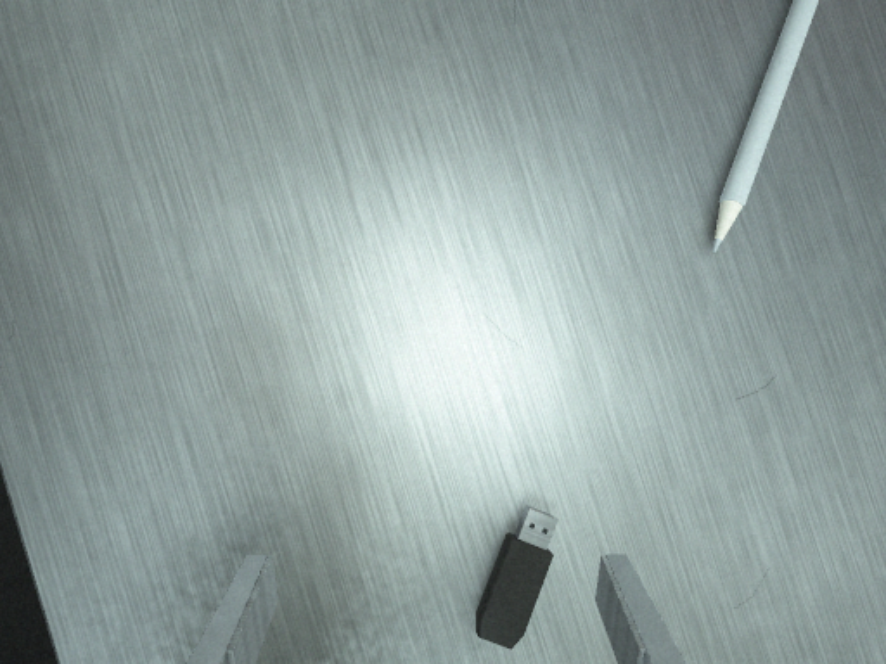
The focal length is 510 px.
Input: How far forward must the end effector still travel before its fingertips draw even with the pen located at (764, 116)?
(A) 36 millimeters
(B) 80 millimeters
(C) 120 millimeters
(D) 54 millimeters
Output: C
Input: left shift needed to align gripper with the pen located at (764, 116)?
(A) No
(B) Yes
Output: A
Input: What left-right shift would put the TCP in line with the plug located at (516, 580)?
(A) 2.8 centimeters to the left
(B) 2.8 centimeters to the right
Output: B
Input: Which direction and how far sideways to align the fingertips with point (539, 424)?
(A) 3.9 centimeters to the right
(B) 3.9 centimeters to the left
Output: A
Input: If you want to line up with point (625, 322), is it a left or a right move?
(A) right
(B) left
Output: A
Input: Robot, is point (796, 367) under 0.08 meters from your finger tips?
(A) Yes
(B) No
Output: B
